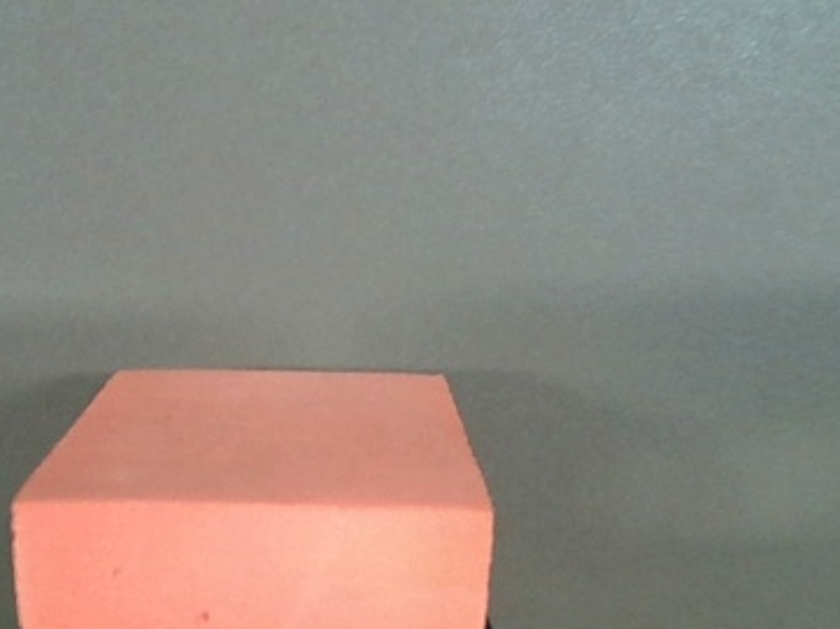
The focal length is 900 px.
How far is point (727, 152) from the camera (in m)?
0.198
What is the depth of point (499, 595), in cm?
20.8
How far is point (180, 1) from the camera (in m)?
0.190
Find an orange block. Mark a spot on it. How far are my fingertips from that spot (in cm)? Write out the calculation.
Where the fingertips would meet: at (267, 621), depth ≈ 16.4 cm
Orange block: at (257, 546), depth ≈ 11.8 cm
Forward = object depth - fingertip depth = 11.8 - 16.4 = -4.6 cm
Right of the fingertips ≈ 0.2 cm
Down from the fingertips ≈ -2.7 cm
Total distance = sqrt(forward^2 + right^2 + down^2) = sqrt((-4.6)^2 + 0.2^2 + (-2.7)^2) = 5.3 cm
